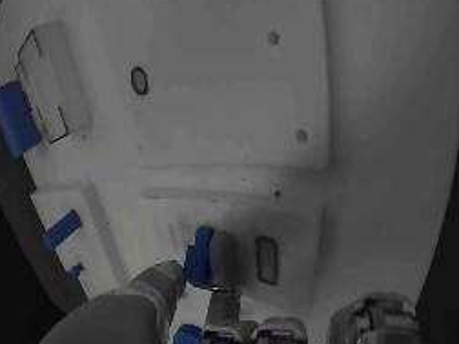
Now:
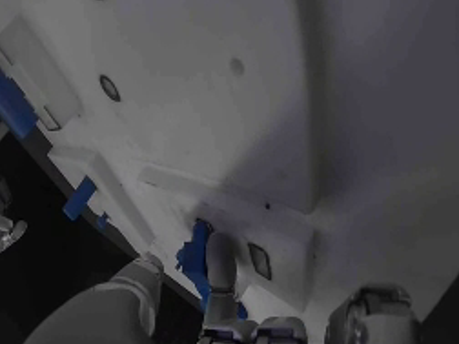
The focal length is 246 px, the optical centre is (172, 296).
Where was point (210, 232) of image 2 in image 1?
[214, 236]
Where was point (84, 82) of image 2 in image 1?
[107, 85]
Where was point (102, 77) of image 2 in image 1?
[136, 69]
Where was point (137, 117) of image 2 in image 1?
[161, 108]
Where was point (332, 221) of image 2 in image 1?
[340, 189]
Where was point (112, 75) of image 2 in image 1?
[146, 67]
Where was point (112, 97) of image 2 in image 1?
[138, 91]
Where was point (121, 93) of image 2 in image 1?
[150, 86]
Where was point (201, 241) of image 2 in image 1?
[203, 247]
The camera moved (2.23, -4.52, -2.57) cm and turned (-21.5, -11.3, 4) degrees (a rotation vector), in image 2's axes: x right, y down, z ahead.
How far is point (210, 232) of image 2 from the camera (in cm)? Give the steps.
Same point in image 1: (214, 236)
Lens distortion: too large to triangulate
Estimated depth ≈ 13.5 cm
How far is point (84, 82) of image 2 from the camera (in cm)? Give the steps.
Same point in image 1: (107, 85)
Lens distortion: too large to triangulate
Estimated depth ≈ 11.8 cm
